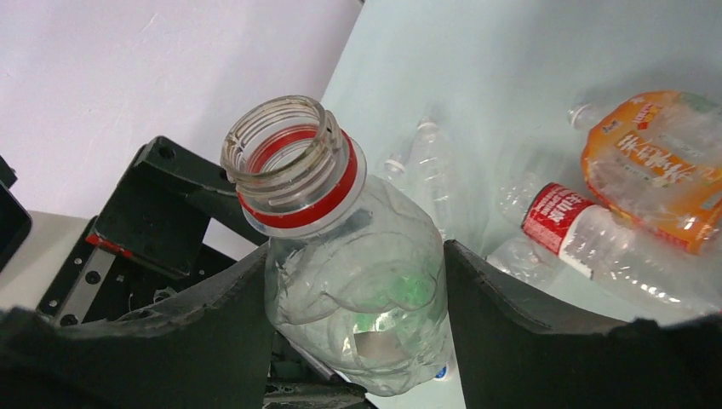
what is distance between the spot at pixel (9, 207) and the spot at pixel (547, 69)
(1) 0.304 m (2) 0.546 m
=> (2) 0.546 m
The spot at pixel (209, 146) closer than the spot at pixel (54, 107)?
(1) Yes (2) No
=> (2) No
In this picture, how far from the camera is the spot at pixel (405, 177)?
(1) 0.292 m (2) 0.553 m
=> (2) 0.553 m
